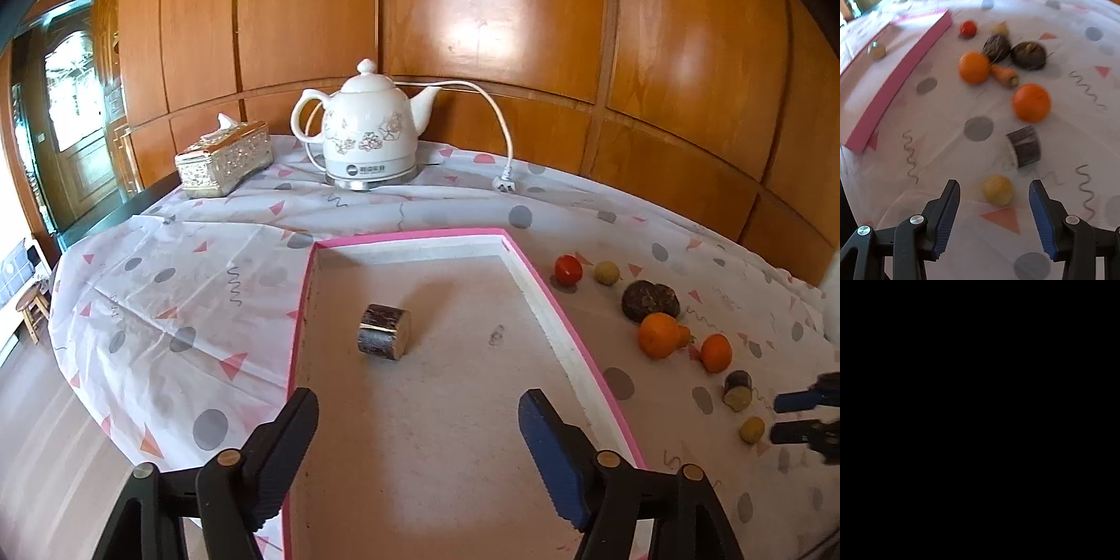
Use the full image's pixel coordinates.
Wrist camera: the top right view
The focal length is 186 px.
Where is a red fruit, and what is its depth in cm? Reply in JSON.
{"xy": [968, 28], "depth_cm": 26.1}
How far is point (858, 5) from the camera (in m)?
2.42
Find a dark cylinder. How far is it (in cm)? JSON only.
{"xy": [1024, 147], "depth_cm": 14.9}
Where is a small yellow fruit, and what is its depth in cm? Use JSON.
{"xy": [998, 190], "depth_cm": 14.1}
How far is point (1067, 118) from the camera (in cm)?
18.6
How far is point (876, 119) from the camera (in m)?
0.21
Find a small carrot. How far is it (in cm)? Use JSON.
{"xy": [1005, 75], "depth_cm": 20.0}
